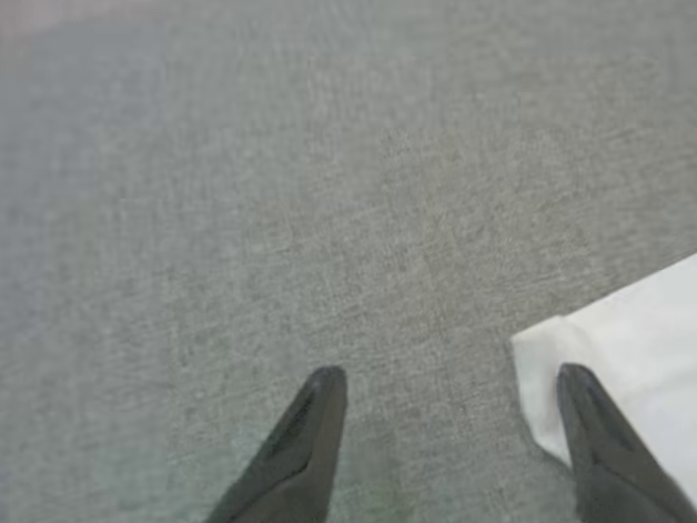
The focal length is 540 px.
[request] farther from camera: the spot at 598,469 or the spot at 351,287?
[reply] the spot at 351,287
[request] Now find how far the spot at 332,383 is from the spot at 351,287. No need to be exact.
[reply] around 37 millimetres
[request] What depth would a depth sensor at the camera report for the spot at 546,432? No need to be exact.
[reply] around 101 millimetres
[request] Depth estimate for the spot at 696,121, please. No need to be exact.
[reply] around 133 millimetres
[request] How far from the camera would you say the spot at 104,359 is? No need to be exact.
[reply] around 134 millimetres
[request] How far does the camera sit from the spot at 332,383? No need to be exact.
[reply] around 95 millimetres
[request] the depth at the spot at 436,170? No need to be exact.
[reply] around 142 millimetres
